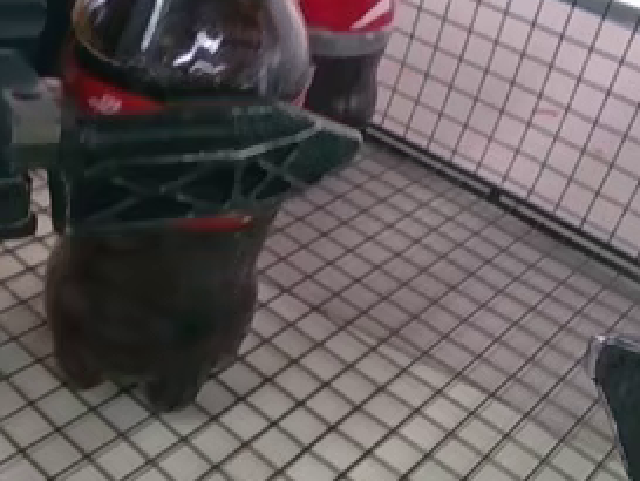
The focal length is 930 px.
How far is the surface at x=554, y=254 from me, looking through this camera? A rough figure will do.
It's about 37cm away.

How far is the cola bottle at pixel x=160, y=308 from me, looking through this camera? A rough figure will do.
It's about 24cm away.

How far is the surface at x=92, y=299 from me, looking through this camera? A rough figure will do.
It's about 25cm away.

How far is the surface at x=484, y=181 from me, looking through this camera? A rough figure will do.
It's about 41cm away.

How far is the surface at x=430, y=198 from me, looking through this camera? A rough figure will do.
It's about 39cm away.

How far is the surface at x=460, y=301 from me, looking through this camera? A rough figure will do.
It's about 34cm away.

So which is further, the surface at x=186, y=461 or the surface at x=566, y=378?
That would be the surface at x=566, y=378.

